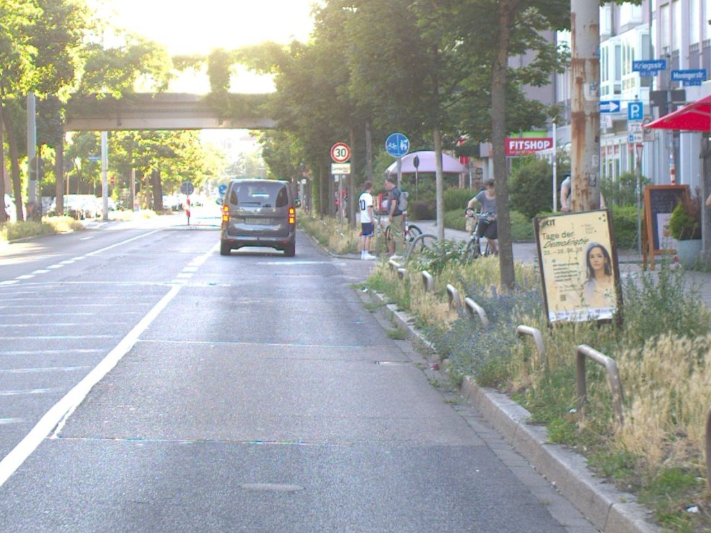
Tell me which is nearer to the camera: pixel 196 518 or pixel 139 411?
pixel 196 518

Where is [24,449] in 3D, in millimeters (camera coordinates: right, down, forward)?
(-2017, 1106, 13405)

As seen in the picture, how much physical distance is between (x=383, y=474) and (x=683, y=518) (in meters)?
3.13

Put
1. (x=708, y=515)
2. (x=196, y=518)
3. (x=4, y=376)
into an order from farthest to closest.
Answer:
1. (x=4, y=376)
2. (x=196, y=518)
3. (x=708, y=515)

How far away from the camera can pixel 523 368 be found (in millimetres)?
16685

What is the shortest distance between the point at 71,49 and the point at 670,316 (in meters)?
57.1

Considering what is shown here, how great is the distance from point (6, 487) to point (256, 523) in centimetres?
174

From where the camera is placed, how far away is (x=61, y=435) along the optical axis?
1406cm

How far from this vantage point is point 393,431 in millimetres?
14806

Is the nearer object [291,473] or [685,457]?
[685,457]

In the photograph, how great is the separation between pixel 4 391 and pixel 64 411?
1846mm

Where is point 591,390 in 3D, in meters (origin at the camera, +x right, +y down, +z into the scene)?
(1.60, 0.83, 14.93)

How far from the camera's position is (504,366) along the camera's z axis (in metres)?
16.8

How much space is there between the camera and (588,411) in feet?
46.3

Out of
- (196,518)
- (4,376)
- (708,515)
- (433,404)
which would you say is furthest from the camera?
(4,376)

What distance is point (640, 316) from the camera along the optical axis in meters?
16.3

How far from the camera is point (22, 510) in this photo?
1078 cm

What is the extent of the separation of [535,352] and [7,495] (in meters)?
6.12

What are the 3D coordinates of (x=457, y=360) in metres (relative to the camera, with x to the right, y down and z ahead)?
(0.93, 0.85, 20.04)

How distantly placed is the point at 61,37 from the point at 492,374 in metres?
55.9

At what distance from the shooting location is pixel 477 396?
17662 millimetres

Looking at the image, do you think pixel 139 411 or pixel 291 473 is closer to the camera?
pixel 291 473

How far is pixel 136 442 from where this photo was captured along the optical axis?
45.5ft
